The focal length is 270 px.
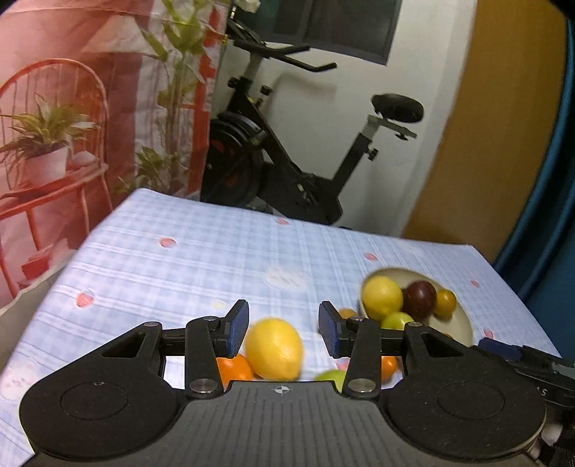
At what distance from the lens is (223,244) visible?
15.86 inches

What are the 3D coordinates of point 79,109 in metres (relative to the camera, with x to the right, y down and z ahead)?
(-0.536, -0.348, 0.488)

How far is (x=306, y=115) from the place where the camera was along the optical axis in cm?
122.4

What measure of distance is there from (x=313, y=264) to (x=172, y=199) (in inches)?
11.92

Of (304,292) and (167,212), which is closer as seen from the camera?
(304,292)

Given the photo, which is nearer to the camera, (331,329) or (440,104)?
(331,329)

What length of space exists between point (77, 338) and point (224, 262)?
222 mm

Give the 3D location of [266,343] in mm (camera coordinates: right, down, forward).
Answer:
(-15, 87, 219)

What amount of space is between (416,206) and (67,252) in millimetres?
1029

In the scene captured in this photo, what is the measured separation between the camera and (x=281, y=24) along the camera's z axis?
1150mm

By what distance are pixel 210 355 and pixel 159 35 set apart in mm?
917

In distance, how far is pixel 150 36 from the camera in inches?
21.90

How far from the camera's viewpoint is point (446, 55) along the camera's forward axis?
833mm

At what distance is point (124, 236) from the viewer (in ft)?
1.190

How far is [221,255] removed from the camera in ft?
1.251

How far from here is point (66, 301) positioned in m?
0.237

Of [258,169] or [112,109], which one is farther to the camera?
[258,169]

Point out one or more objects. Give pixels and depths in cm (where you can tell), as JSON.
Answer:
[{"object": "big lemon", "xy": [275, 348], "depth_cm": 21.7}, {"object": "exercise bike", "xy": [288, 180]}, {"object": "plate", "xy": [464, 323], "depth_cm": 32.5}, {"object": "green apple", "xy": [332, 377]}, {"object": "red printed backdrop", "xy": [90, 108], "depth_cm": 51.9}]
